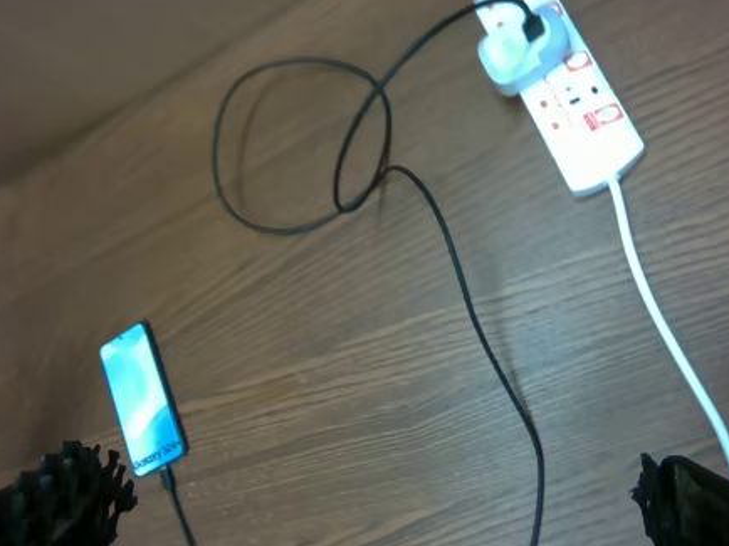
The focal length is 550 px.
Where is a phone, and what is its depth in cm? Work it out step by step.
Location: (143, 400)
Opposite edges: (122, 333), (161, 465)
Size in the image = √((161 - 122)² + (465 - 333)²) = 138 px
Actual size ≈ 15.4 cm
Distance from the camera = focal length · actual size / size in the image = 550 · 15.4 / 138 = 61.4 cm
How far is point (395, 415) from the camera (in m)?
0.494
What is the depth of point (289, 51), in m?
0.583
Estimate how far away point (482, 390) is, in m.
0.467
